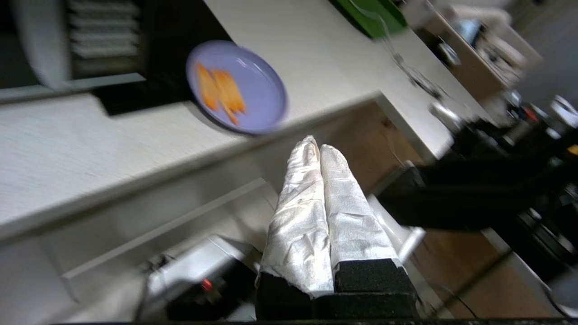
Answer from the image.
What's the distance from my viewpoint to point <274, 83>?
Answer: 61.1cm
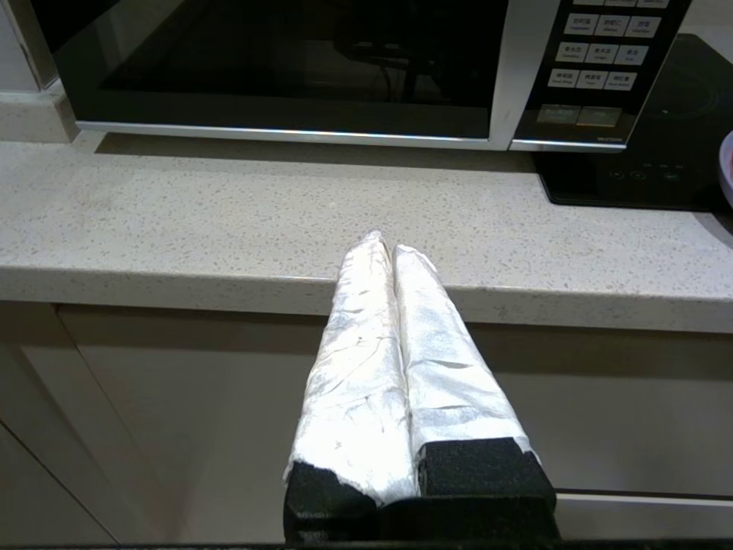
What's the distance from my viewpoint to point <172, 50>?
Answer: 38.4cm
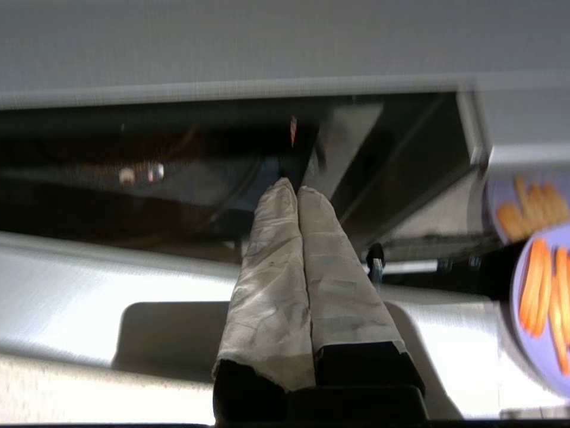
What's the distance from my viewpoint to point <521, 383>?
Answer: 38.2cm
